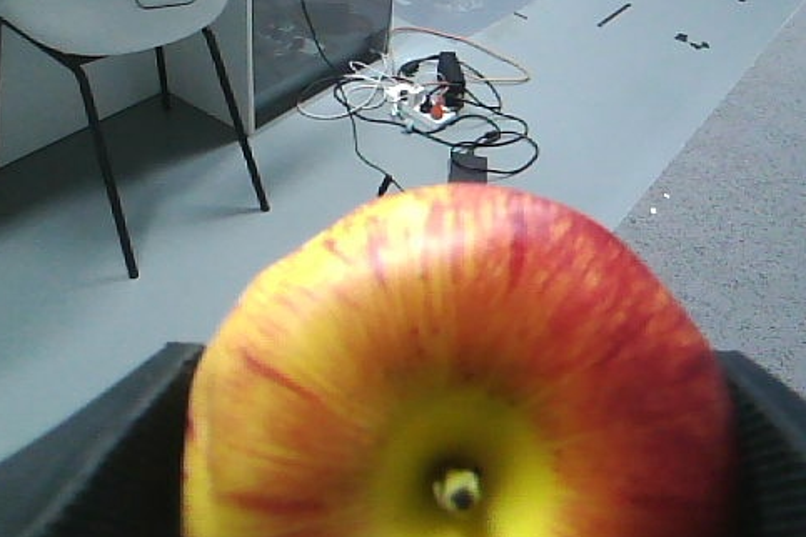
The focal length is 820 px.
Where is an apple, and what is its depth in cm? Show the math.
Position in the image: (463, 414)
Endpoints: (191, 406), (730, 406)
Size in pixels = 730 − 191 = 539 px
Physical size ≈ 6.6 cm
Distance = focal length × physical size ÷ size in pixels = 820 × 6.6 ÷ 539 = 10.0 cm
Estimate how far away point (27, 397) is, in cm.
151.0
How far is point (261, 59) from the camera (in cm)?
214.7
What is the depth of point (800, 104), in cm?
100.3
